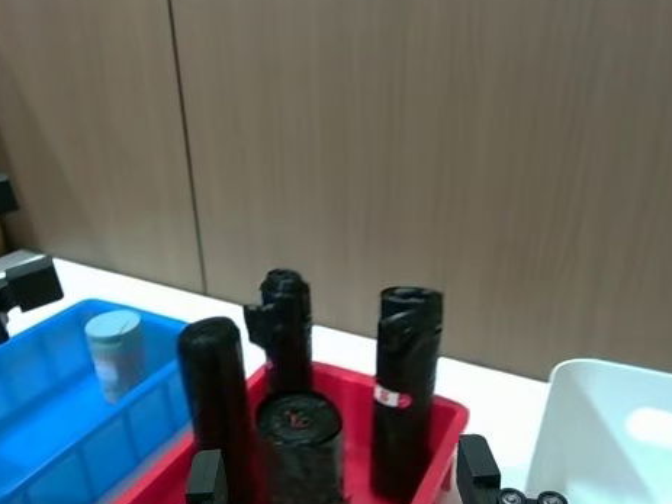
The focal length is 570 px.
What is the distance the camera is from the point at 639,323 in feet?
1.700

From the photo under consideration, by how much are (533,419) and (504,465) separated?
0.072 metres

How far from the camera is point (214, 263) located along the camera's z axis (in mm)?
732

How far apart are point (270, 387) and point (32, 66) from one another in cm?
57.5

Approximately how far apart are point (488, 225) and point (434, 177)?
6.9cm

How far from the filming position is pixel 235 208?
0.685 m

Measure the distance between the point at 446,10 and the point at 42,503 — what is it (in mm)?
499

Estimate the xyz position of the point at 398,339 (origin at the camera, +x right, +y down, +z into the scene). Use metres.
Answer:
(0.043, 0.060, 0.388)

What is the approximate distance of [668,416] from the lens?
0.395 m

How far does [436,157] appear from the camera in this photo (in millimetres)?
552

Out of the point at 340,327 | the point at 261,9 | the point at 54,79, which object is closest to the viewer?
the point at 261,9

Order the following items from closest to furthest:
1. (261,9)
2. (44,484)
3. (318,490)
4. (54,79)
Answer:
1. (318,490)
2. (44,484)
3. (261,9)
4. (54,79)

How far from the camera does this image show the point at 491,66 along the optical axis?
0.500m

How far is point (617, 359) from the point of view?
540 mm

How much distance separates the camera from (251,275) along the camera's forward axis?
712 millimetres

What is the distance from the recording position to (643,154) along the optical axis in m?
0.470

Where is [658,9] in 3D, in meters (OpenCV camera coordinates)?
(0.238, -0.179, 0.432)

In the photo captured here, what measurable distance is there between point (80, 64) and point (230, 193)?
255 millimetres

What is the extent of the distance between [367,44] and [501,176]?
17.5cm

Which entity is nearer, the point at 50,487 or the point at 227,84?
the point at 50,487

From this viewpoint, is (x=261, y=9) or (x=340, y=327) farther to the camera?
(x=340, y=327)

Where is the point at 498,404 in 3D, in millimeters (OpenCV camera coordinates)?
(159, 149, 552)

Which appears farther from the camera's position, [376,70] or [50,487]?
[376,70]
